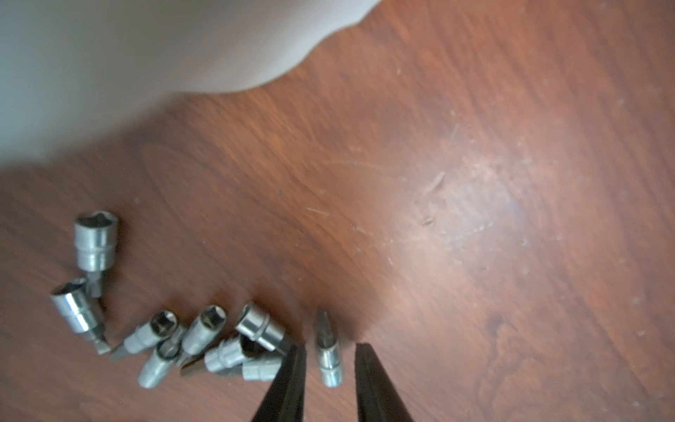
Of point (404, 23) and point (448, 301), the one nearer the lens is point (404, 23).
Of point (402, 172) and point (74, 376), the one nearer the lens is point (402, 172).
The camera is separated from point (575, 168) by 0.078 m.
